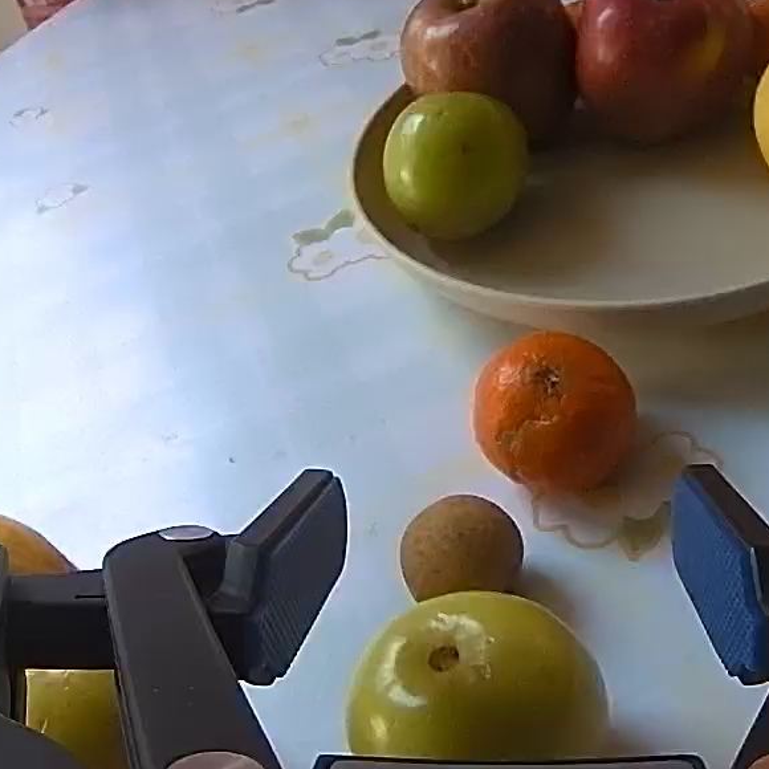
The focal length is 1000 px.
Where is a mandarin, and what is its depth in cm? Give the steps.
Location: (554, 409)
Endpoints: (495, 354), (617, 476)
Size in pixels = √((617 − 495)² + (476 − 354)²) = 173 px
Physical size ≈ 4.1 cm
Distance = focal length × physical size / size in pixels = 1000 × 4.1 / 173 = 23.7 cm
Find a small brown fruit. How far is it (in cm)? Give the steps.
Location: (462, 546)
Endpoints: (398, 552), (522, 539)
Size in pixels = √((522 − 398)² + (552 − 539)²) = 125 px
Physical size ≈ 2.7 cm
Distance = focal length × physical size / size in pixels = 1000 × 2.7 / 125 = 21.6 cm
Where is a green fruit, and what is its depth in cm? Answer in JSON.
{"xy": [455, 163], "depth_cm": 29.9}
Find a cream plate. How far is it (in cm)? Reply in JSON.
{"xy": [634, 269], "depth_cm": 29.3}
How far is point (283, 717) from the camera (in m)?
0.197
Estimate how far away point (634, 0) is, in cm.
31.7
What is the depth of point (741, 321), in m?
0.274
